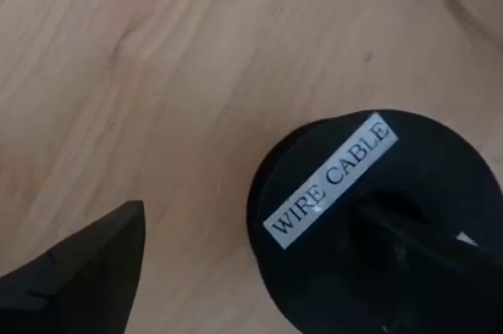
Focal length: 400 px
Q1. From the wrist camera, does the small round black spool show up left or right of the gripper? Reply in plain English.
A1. In this image, the small round black spool sits on the gripper's right.

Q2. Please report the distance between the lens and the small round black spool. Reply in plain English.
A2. In camera coordinates, the small round black spool has a depth of 0.105 m.

